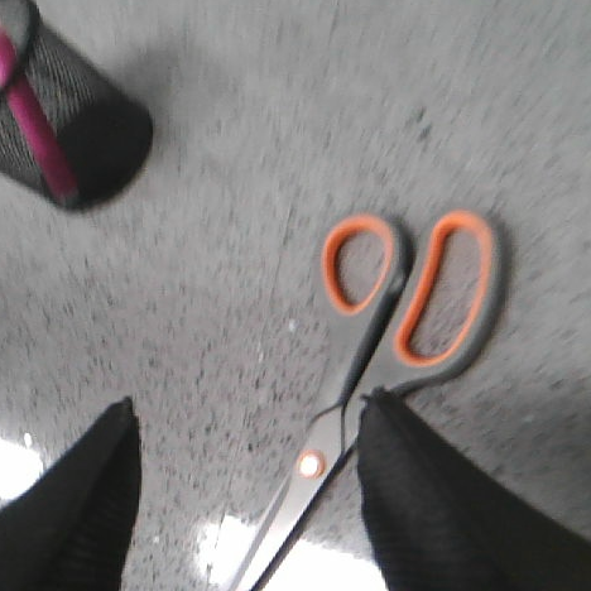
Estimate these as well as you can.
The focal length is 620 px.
Compute the depth of the pink pen in camera coordinates.
[A] 1.7 inches
[B] 6.0 inches
[C] 3.2 inches
[D] 11.4 inches
[D] 11.4 inches
Compute the depth of the scissors in camera coordinates.
[A] 9.7 inches
[B] 16.7 inches
[A] 9.7 inches
Need to align with the pink pen: what's my horizontal and vertical correction?
[A] right 4.4 inches and up 2.6 inches
[B] left 4.4 inches and up 2.6 inches
[C] left 4.4 inches and down 2.6 inches
[D] right 4.4 inches and down 2.6 inches
[B] left 4.4 inches and up 2.6 inches
How far laterally do the gripper fingers have to travel to be aligned with the scissors?
[A] left 1.9 inches
[B] right 1.9 inches
[B] right 1.9 inches
